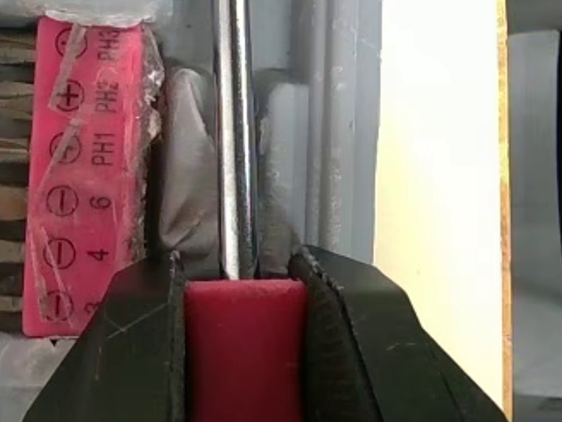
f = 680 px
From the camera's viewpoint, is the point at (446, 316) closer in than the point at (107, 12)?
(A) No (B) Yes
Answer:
A
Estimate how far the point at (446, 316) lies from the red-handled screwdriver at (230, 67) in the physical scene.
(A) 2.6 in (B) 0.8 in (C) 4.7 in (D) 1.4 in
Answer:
A
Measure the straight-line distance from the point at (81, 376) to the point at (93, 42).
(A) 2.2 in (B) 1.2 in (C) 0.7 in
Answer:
A
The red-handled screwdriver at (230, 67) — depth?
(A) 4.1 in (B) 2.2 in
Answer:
A
